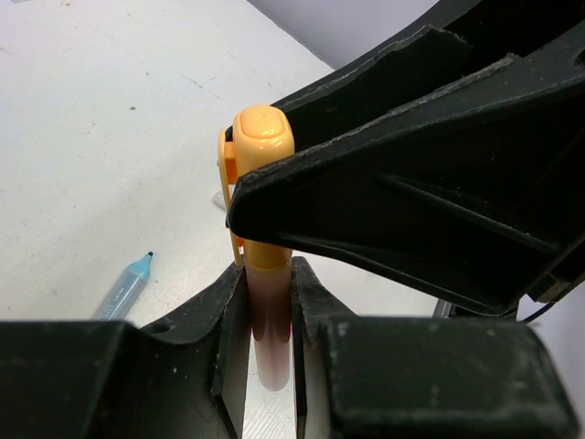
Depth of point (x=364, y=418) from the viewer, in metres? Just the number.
0.029

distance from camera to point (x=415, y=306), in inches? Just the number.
18.9

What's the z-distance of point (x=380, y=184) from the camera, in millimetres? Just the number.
88

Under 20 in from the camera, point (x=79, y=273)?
yes

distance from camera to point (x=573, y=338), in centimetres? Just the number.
57.5

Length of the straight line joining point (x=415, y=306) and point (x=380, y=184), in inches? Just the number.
17.2

